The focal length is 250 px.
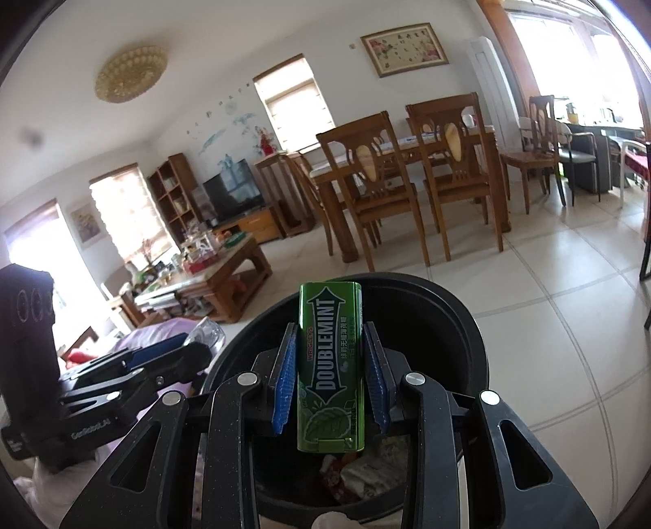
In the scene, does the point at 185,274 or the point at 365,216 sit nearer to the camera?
the point at 365,216

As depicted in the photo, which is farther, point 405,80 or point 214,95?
point 214,95

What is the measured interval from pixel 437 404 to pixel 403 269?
64.06 inches

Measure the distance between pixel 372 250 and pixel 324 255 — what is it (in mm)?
490

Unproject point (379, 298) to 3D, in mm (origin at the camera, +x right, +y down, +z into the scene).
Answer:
(61, 30, 281)

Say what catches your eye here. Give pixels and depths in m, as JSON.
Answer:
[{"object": "green Doublemint gum pack", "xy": [330, 366], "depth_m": 0.104}, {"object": "coffee table", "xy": [212, 277], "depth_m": 1.717}]

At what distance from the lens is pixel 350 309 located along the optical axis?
11.6cm

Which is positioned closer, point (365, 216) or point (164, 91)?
point (365, 216)

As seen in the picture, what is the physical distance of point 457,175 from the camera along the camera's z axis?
1.268 metres

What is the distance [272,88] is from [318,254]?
2.503 meters

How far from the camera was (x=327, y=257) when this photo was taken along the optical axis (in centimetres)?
224.3

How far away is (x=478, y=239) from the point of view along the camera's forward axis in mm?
1552

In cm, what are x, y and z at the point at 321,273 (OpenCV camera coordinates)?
(-3.2, 0.7, 202.9)

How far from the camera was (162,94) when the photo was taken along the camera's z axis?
231.4cm

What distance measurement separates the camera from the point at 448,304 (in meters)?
0.203

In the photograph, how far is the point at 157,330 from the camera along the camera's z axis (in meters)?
0.408

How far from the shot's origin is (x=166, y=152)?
11.565 feet

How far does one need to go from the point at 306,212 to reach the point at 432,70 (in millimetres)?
2564
